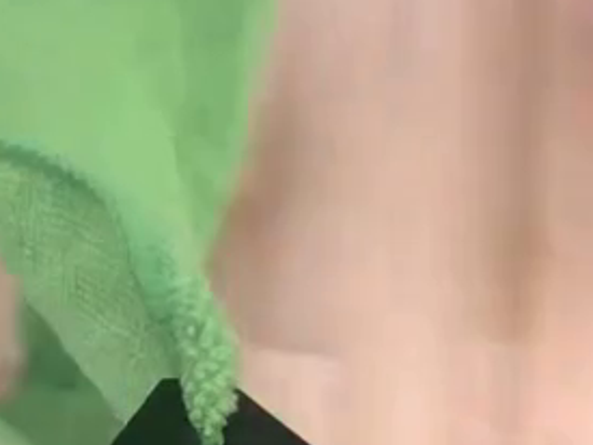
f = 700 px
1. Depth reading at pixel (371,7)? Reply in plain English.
416 millimeters.
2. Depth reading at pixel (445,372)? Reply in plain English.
363 millimeters.
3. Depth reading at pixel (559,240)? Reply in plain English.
389 millimeters.
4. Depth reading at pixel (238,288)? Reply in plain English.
362 millimeters.
